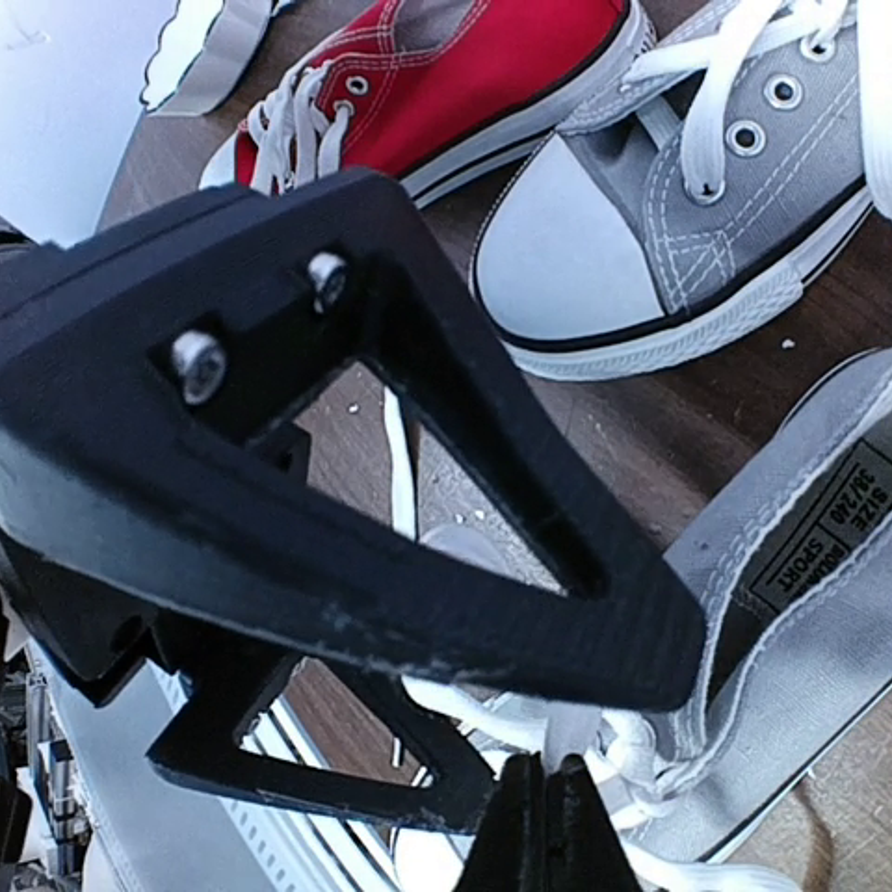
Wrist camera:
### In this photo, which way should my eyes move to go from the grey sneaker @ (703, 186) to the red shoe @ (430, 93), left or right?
Left.

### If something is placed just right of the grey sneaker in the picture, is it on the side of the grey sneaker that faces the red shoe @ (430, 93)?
No.

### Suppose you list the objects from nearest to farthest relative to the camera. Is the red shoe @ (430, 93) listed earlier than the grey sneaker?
No.

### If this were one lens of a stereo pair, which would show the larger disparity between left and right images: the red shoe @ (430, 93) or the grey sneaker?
The grey sneaker.

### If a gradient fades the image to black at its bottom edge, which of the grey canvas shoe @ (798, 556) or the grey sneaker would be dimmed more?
The grey canvas shoe.

